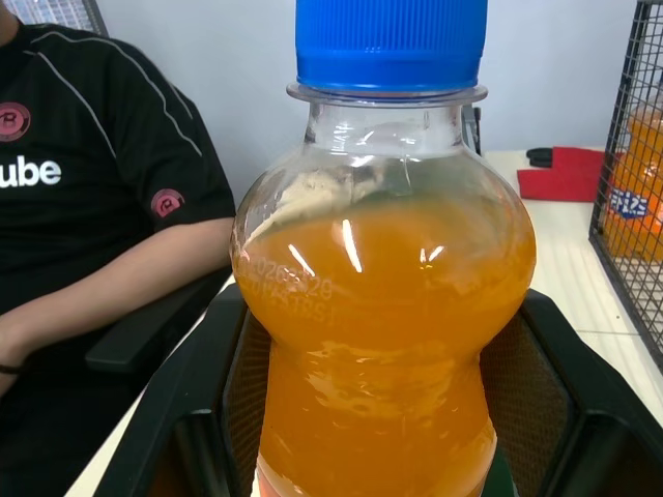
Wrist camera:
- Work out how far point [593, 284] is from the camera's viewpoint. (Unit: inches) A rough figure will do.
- around 14in
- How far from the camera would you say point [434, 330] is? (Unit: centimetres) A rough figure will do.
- around 6cm
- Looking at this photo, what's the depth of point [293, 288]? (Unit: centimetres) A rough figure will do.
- around 7cm
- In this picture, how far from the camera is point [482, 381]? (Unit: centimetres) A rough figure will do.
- around 9cm
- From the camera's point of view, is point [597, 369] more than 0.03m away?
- yep
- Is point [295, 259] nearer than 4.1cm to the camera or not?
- nope
